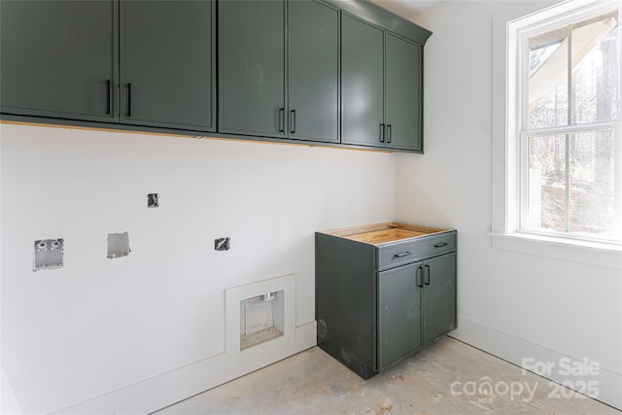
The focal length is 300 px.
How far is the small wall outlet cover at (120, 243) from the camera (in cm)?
163.3
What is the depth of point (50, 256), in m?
1.464
